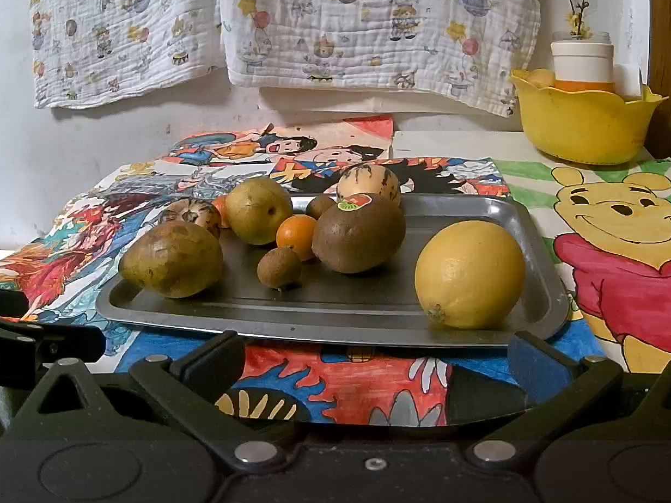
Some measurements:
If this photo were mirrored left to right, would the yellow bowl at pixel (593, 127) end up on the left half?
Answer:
yes
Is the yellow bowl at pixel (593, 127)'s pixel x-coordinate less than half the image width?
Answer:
no
